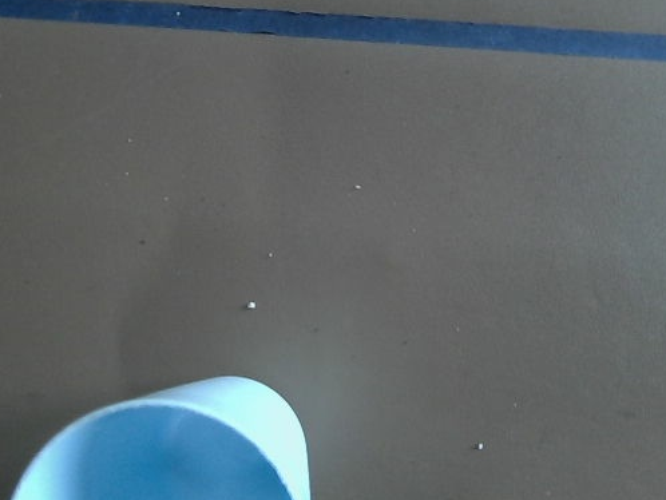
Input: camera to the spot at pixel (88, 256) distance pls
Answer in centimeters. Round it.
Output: 24
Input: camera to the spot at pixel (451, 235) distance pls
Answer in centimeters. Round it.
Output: 23
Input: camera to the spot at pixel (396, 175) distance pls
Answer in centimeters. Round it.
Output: 24
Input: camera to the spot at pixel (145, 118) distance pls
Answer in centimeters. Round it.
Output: 24
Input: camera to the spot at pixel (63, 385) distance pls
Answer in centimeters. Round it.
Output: 24
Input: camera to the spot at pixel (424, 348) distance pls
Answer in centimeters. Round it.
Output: 23
